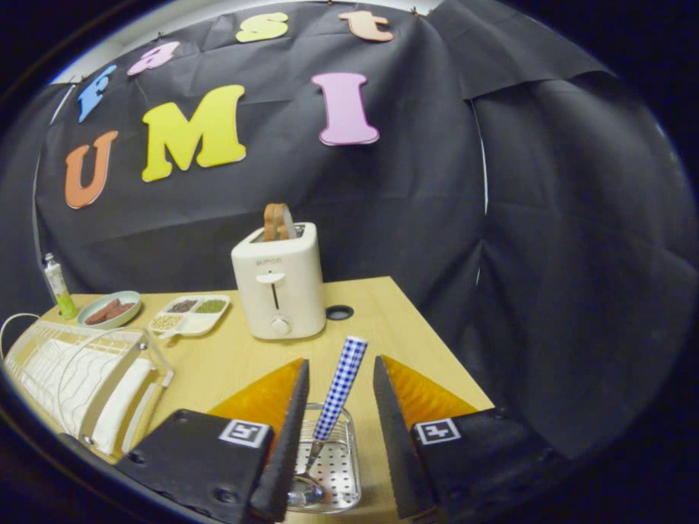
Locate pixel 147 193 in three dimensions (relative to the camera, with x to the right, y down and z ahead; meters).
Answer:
(-0.577, -0.232, 0.496)

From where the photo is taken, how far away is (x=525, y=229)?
51.2cm

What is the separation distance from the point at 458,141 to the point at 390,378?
2.429 feet

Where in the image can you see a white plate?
(118, 408)

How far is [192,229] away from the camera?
1.817 ft

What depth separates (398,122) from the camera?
56.1cm

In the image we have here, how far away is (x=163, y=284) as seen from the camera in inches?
22.58

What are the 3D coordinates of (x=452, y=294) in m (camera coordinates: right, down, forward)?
(0.328, 0.118, 0.729)

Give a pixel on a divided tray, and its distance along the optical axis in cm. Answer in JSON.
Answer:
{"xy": [190, 315], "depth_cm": 38.8}

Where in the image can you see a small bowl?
[111, 308]

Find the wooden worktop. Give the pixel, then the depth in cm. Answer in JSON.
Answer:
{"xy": [228, 359], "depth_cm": 29.6}

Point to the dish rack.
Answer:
(76, 373)

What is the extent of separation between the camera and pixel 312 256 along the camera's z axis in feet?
1.04

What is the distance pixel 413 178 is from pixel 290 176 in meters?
0.32

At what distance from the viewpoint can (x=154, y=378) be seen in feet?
0.72

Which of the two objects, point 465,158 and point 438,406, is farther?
point 465,158

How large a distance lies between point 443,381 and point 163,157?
0.84 meters

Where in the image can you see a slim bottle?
(57, 285)

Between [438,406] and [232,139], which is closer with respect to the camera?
[438,406]

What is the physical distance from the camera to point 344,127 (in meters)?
0.55

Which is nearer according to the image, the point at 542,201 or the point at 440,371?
the point at 440,371

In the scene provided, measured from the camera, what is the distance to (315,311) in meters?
0.33

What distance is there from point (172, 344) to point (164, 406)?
0.15m
